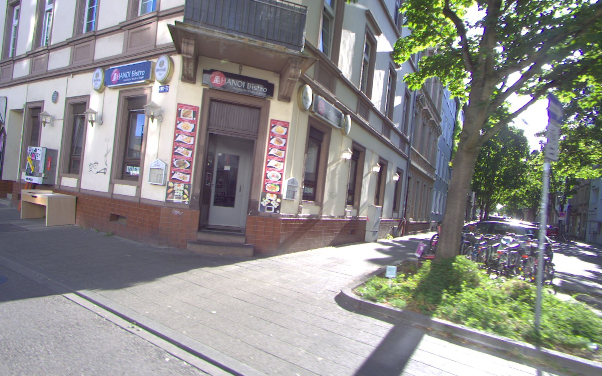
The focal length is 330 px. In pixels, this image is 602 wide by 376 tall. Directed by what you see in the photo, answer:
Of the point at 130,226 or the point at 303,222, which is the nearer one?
the point at 130,226

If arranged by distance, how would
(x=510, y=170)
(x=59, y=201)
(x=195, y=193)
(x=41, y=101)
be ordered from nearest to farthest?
1. (x=195, y=193)
2. (x=59, y=201)
3. (x=41, y=101)
4. (x=510, y=170)

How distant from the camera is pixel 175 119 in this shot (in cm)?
712

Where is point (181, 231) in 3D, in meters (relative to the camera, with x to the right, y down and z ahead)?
(-2.59, 0.91, 7.06)

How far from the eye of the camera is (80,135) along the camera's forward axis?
32.5ft

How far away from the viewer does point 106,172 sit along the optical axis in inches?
327

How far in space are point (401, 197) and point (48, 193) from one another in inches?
597

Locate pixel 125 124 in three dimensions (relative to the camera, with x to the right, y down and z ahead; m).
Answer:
(-4.40, -1.52, 8.22)

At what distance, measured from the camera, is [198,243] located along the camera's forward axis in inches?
277

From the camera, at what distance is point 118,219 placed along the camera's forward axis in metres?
8.07

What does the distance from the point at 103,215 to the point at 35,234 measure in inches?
54.5

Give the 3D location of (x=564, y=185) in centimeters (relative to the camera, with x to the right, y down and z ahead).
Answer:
(3276, -33, 4109)

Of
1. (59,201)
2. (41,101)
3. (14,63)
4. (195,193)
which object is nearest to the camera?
(195,193)

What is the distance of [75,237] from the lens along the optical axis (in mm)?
7283

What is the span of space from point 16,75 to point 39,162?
468 cm

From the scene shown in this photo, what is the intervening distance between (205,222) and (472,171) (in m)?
6.03

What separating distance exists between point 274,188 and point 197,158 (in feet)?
6.03

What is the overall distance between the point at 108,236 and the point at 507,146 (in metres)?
29.2

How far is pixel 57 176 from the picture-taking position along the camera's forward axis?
31.5 feet

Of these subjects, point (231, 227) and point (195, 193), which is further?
point (231, 227)

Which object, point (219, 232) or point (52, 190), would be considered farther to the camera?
point (52, 190)

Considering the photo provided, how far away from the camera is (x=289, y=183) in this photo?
7845 mm

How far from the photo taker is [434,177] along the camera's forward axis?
85.8 ft
